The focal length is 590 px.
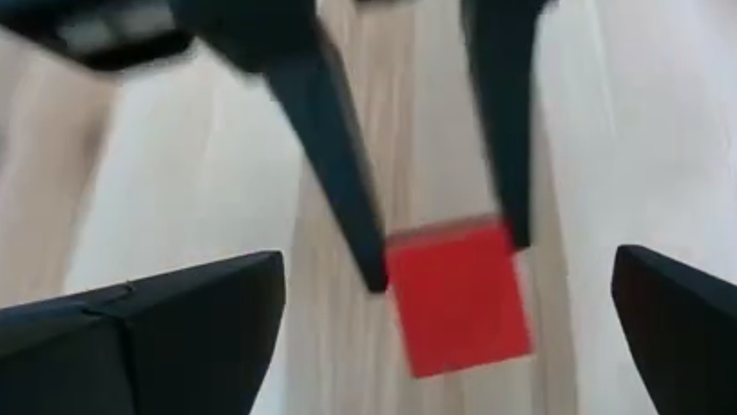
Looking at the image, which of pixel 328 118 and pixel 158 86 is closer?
pixel 328 118

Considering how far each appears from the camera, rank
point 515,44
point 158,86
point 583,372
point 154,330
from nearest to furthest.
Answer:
point 154,330 → point 515,44 → point 583,372 → point 158,86

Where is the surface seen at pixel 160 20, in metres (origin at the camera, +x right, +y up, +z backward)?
(-0.055, 0.049, -0.155)

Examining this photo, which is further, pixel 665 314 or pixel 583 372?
pixel 583 372

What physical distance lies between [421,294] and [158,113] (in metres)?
0.177

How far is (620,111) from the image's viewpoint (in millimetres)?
250

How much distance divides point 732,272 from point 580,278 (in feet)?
0.191

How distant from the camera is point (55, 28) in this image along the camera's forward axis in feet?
0.465

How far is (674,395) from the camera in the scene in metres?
0.087

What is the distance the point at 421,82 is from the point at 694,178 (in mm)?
122

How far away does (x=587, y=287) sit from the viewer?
8.67 inches

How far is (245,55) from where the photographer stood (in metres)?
0.133

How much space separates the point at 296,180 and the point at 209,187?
3.6 cm

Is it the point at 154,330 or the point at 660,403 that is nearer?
the point at 154,330

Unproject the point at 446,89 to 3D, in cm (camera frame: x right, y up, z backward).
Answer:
(3.5, 5.3, -26.0)

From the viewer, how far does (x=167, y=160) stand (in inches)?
9.98

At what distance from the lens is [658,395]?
92 mm

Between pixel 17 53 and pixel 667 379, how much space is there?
30.5 centimetres

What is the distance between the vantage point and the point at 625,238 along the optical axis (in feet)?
0.744

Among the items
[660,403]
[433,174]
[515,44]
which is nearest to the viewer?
[660,403]

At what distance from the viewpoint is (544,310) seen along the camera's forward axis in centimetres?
21.8

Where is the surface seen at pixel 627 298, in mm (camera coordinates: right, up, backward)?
(45, -16, -100)

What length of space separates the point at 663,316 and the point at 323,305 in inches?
5.90
